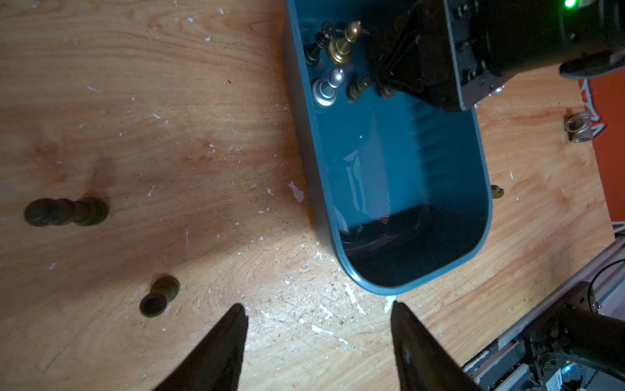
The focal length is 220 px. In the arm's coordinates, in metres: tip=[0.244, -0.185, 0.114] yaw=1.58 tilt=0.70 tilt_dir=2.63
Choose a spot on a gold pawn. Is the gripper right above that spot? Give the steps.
Gold pawn: at (339, 53)
Spot straight below the gripper: (270, 267)
Error right in the picture ≈ 0.059 m
Error up in the picture ≈ 0.188 m
Picture right, in the arm's axes = (cos(yaw), sin(yaw)) = (cos(1.58), sin(1.58)) = (-0.009, 1.000)
Picture up, in the arm's axes = (-sin(yaw), cos(yaw)) = (-1.000, -0.009)
Move = error right × picture right + error up × picture up = 0.059 × (-0.009, 1.000) + 0.188 × (-1.000, -0.009) = (-0.189, 0.057) m
Goal = tip + move = (0.244, -0.185) + (-0.189, 0.057) = (0.055, -0.128) m
Distance to move = √((-0.189)² + 0.057²) = 0.197 m
Lined up (within 0.02 m)? 0.197 ≥ 0.02, so no
